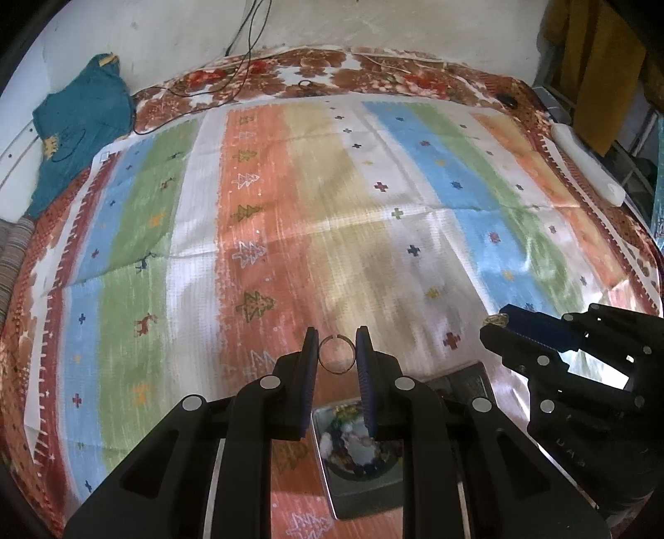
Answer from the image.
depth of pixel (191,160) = 364 millimeters
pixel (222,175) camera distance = 347 millimeters
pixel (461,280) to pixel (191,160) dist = 462 millimeters
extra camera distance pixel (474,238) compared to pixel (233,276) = 45 millimeters
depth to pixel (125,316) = 225 millimeters
